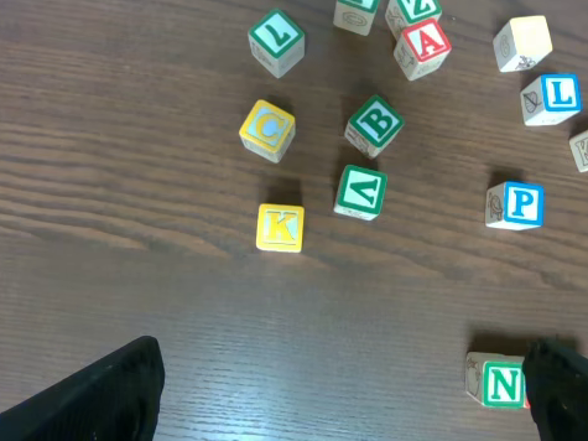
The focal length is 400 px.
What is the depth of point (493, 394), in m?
0.271
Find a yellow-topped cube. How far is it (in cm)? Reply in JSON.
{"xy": [281, 218], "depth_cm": 27.1}
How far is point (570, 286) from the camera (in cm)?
31.7
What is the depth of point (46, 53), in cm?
29.8
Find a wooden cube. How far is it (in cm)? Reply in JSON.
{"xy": [524, 42], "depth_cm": 30.7}
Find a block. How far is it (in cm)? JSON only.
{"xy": [276, 34], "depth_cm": 28.8}
